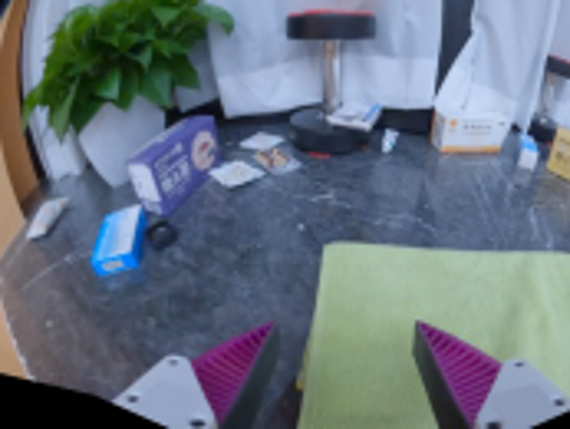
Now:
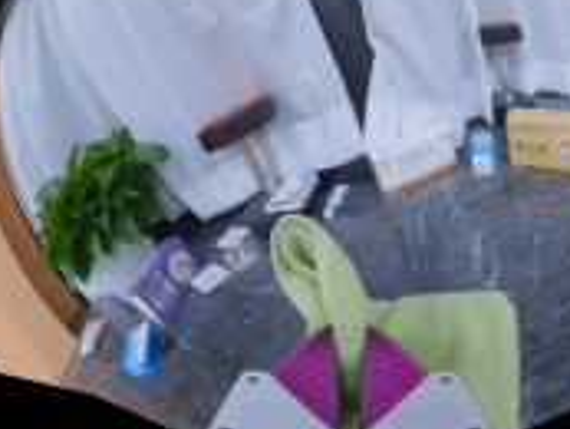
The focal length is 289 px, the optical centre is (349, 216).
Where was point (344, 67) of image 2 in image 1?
[445, 29]
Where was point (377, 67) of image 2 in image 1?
[470, 43]
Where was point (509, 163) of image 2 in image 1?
[544, 167]
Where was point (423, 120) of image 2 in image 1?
[486, 103]
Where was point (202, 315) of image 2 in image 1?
[224, 210]
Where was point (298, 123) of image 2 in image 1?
[378, 56]
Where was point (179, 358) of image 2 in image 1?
[185, 256]
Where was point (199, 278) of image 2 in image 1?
[219, 171]
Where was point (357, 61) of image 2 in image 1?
[454, 31]
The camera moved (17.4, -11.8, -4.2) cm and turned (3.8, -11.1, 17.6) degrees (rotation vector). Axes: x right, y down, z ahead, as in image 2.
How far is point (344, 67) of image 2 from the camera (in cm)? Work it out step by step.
Same point in image 1: (445, 29)
Lens distortion: too large to triangulate
Estimated depth ≈ 50.3 cm
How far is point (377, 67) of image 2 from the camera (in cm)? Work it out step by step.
Same point in image 1: (470, 43)
Lens distortion: too large to triangulate
Estimated depth ≈ 50.8 cm
